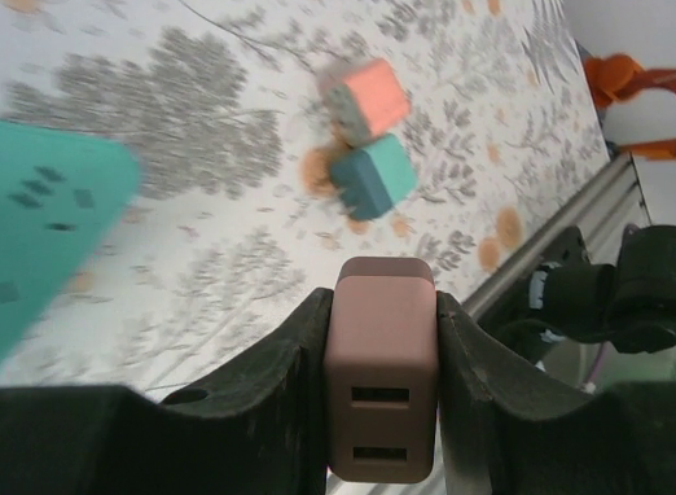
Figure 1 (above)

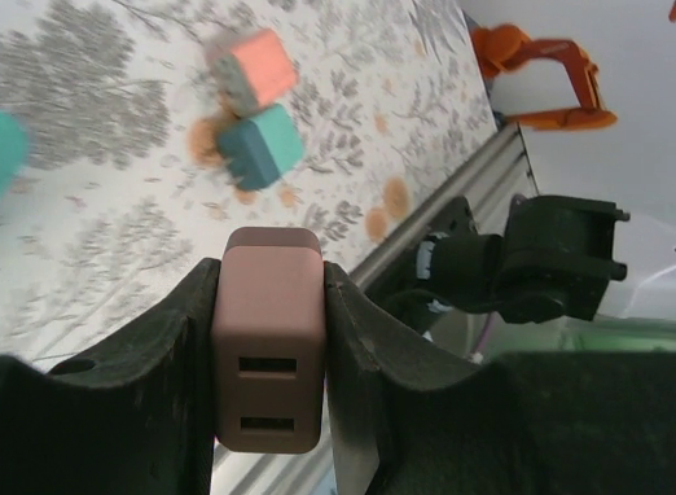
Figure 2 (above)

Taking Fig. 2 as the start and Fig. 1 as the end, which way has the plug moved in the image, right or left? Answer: right
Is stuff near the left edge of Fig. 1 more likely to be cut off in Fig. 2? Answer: yes
